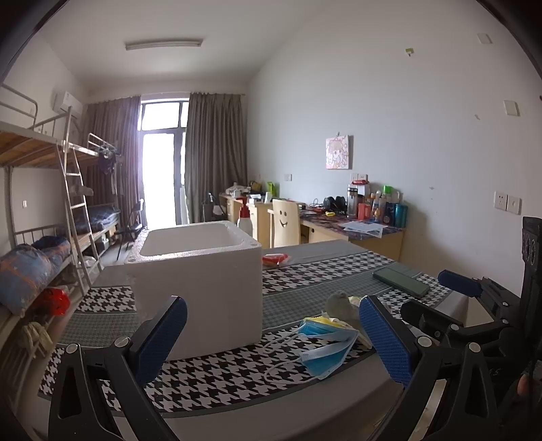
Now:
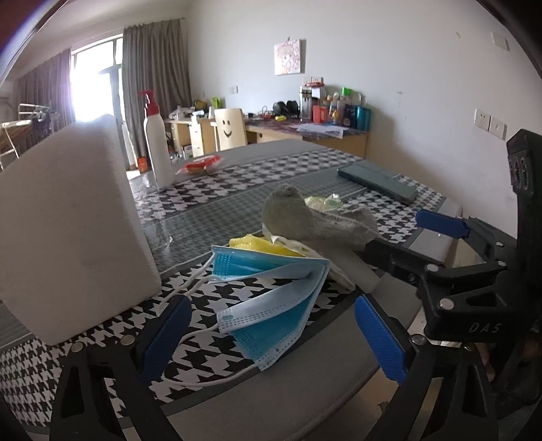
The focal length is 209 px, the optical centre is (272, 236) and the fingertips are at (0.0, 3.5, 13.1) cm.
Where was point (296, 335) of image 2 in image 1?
[338, 365]
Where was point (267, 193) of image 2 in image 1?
[323, 290]
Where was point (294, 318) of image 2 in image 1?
[338, 358]
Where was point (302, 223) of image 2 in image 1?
[347, 312]
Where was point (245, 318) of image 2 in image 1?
[314, 357]
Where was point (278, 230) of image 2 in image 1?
[334, 315]
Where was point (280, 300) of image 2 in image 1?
[333, 349]
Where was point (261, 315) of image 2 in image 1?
[322, 354]
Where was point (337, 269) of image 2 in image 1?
[363, 337]
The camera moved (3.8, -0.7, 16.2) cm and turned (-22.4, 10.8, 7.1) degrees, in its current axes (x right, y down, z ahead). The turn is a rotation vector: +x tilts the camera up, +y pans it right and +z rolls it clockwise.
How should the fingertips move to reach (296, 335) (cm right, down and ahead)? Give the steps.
Same point in image 1: (338, 365)
Lens distortion: too large to triangulate
Depth ≈ 13.0 cm
Right of the camera ≈ 1.6 cm
Down from the camera ≈ 6.7 cm
Offset = (right, down, depth) − fingertips = (1.6, 6.7, 13.0) − (0.0, 3.5, 13.1) = (1.6, 3.2, -0.1) cm
Between the fingers? no
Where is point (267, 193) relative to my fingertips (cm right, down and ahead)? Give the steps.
Same point in image 1: (323, 290)
Lens distortion: too large to triangulate
Depth ≈ 32.4 cm
Right of the camera = (x − centre x) × depth / focal length = (267 − 272) × 32.4 / 209 = -0.8 cm
Down from the camera = (y − centre y) × depth / focal length = (193 − 236) × 32.4 / 209 = -6.7 cm
Offset = (right, down, depth) − fingertips = (-0.8, -6.7, 32.4) − (0.0, 3.5, 13.1) = (-0.8, -10.2, 19.3) cm
Between the fingers? no
